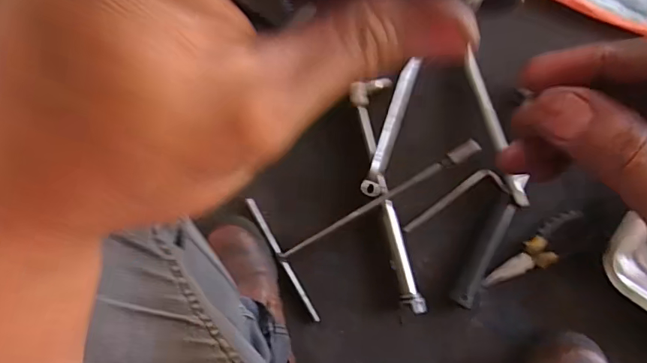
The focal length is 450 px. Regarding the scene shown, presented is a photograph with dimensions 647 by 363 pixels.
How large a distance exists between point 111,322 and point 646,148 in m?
0.248

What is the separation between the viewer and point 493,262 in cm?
62.9

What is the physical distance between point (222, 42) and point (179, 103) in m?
0.017

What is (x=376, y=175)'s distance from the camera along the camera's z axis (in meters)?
0.617

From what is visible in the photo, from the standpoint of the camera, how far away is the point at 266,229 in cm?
65.0

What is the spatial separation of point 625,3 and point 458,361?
1.845 feet

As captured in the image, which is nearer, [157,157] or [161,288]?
[157,157]

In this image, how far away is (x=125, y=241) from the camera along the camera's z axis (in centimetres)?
24.9

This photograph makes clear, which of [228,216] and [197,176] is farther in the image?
[228,216]

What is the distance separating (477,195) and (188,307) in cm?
46.3

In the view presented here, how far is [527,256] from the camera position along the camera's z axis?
24.24 inches

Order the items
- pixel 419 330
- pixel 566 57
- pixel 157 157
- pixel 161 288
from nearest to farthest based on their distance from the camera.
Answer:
pixel 157 157 < pixel 566 57 < pixel 161 288 < pixel 419 330

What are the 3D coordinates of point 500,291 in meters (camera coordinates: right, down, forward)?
(0.234, 0.146, 0.628)

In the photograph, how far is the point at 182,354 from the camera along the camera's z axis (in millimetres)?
274

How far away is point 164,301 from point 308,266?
38.5 cm

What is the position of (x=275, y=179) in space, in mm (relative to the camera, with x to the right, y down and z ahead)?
(-71, -3, 660)

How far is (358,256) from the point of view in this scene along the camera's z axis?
2.076 feet

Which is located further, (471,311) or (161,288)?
(471,311)

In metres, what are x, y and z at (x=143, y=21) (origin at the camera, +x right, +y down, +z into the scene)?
(-0.035, -0.031, 0.084)

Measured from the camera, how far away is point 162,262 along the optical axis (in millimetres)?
268

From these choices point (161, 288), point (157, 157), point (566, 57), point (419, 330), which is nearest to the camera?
point (157, 157)

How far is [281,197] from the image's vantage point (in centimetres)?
65.8

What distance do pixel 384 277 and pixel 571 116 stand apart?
1.605 ft
